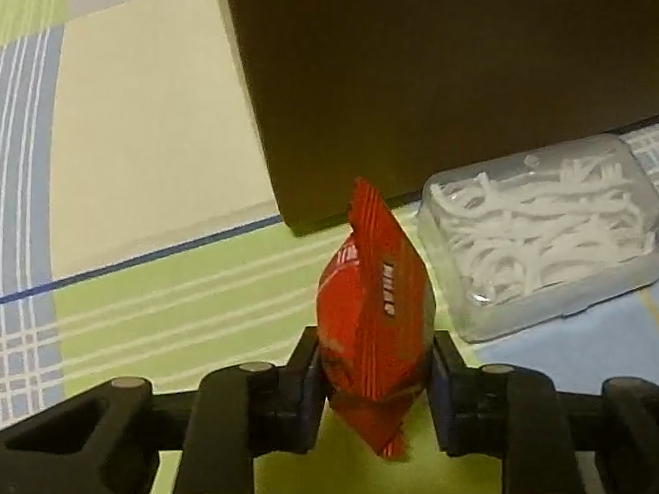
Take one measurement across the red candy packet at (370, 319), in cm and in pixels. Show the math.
Actual size ≈ 2.6 cm
Edges: (317, 318), (433, 321)
Size in pixels = √((433 − 317)² + (321 − 318)²) = 116 px
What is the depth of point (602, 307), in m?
0.204
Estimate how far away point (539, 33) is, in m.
0.174
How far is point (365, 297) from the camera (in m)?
0.114
